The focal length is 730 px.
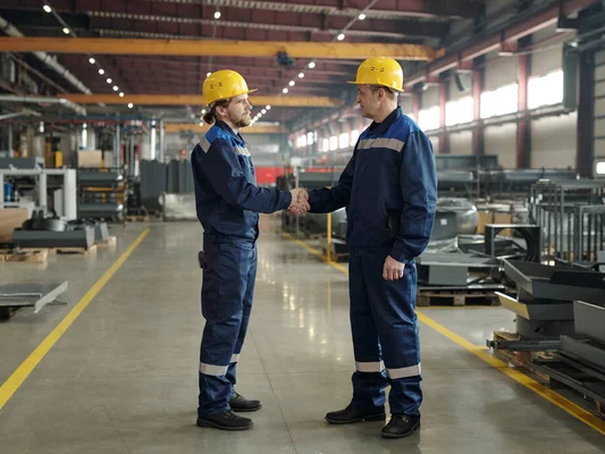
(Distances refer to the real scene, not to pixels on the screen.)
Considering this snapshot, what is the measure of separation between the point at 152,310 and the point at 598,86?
1353cm

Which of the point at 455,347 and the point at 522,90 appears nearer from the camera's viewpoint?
the point at 455,347

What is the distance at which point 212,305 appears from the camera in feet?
13.5

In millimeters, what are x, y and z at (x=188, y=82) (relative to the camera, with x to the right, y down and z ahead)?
(-5423, -6918, 35143)

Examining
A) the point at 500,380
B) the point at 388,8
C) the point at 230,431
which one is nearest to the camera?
the point at 230,431

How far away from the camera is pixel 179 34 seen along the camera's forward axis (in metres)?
22.5

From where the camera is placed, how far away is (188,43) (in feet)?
69.8

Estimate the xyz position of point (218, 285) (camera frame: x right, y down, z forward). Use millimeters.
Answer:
(-467, 325, 4088)

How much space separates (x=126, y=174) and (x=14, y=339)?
19009 millimetres

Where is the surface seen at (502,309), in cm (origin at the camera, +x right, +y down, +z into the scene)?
(223, 92, 815)

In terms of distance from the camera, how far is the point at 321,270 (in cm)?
1157

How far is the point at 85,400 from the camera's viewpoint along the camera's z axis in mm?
4719

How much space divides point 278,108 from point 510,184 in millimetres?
30057

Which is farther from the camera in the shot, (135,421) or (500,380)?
(500,380)

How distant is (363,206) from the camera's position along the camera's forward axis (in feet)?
13.5

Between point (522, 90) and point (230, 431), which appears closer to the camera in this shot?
point (230, 431)

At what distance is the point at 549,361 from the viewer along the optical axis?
510 centimetres

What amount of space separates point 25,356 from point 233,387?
7.08ft

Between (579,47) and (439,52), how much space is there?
7.12 metres

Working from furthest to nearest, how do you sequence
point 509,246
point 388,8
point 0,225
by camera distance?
point 388,8
point 0,225
point 509,246

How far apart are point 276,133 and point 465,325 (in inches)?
1945

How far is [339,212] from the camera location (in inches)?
551

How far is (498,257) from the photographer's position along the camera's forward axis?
9.44 metres
